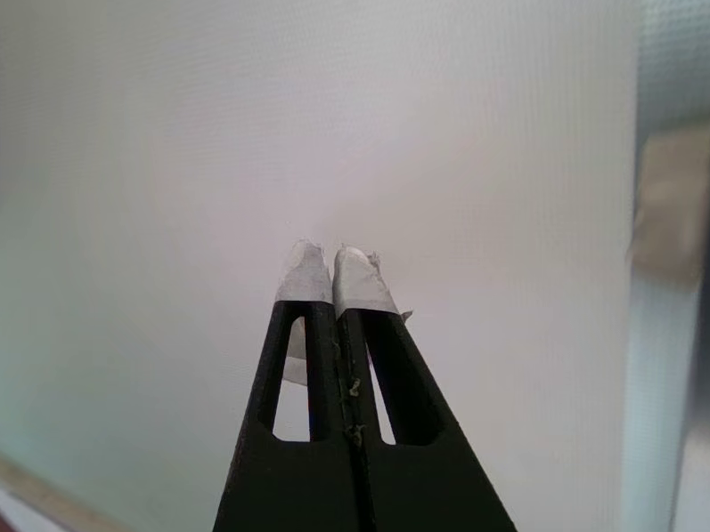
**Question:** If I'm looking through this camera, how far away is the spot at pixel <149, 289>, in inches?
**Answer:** about 10.5 in

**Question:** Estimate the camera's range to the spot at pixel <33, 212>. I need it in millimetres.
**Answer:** about 269 mm

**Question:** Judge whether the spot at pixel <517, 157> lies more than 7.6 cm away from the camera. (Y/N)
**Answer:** Y

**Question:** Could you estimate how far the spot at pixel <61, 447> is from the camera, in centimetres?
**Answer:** about 40.4 cm

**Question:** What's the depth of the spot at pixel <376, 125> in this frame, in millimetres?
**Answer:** about 184 mm

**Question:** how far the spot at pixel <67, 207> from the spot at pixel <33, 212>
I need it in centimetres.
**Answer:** about 2.7 cm

